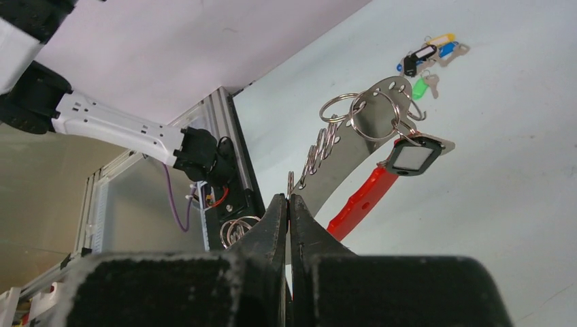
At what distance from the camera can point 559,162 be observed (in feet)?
1.248

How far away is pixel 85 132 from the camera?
1.534 ft

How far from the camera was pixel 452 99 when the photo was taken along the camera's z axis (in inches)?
19.33

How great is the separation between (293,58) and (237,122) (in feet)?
0.709

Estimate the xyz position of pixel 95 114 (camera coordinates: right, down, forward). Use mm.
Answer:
(-319, -82, 474)

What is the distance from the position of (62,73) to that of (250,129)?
46.5 centimetres

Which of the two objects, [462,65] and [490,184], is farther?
[462,65]

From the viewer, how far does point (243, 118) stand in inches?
28.86

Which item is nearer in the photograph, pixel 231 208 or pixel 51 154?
pixel 231 208

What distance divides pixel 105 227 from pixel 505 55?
998 millimetres

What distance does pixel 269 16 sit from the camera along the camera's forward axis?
2.378ft

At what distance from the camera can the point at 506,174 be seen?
1.325 ft

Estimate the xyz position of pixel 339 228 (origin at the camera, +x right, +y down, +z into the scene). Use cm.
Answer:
(3.3, 4.4, 20.0)

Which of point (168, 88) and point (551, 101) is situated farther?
point (168, 88)

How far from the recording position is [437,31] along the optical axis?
0.568 m

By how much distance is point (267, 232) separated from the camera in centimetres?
9.1

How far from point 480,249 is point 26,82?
2.207 feet
